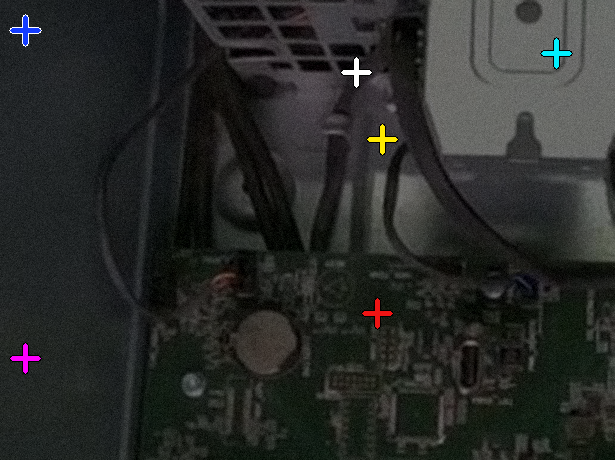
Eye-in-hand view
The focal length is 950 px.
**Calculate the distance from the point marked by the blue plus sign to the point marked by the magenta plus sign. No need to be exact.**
My estimate is 8 cm.

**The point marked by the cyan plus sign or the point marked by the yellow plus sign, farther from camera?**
The point marked by the yellow plus sign is deeper.

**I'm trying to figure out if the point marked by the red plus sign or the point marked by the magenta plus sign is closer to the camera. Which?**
The point marked by the magenta plus sign is closer to the camera.

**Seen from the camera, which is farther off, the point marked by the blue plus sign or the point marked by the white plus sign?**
The point marked by the white plus sign is deeper.

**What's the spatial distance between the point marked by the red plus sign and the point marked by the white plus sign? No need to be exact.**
That's roughly 8 cm.

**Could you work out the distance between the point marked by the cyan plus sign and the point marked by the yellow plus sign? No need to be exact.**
approx 11 cm

